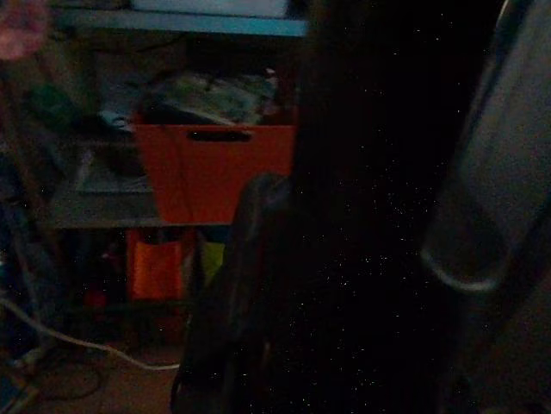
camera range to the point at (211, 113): 60.0 centimetres
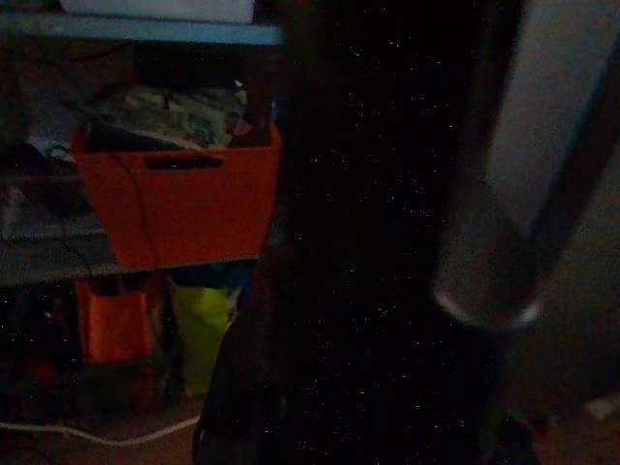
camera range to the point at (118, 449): 81.2 centimetres
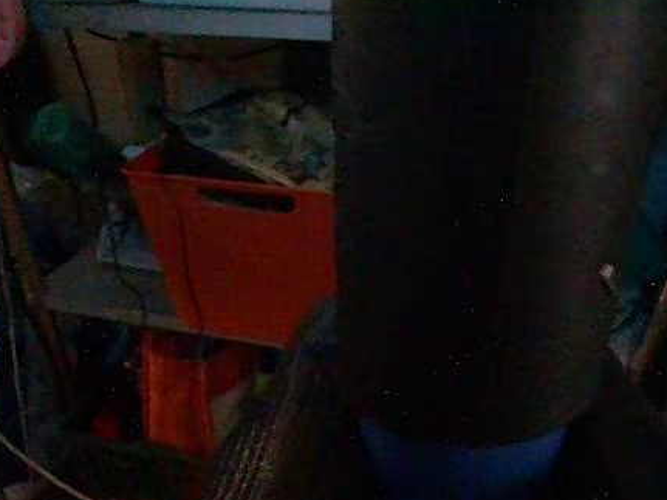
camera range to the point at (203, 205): 62.9 centimetres
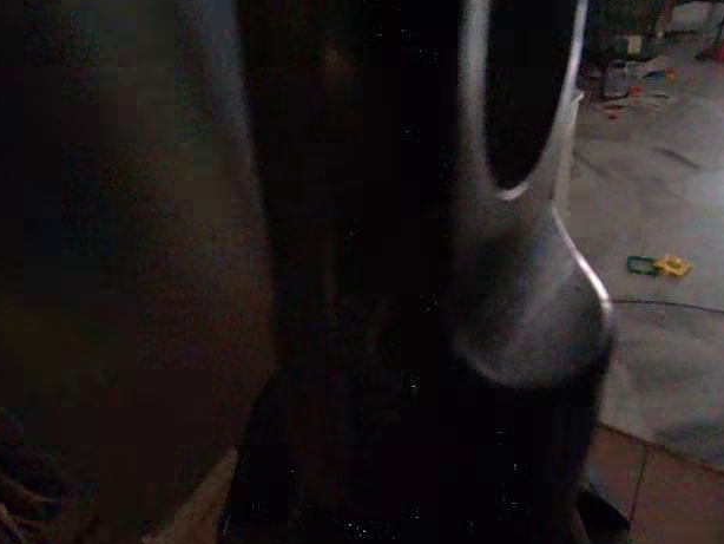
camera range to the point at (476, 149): 6.1 centimetres
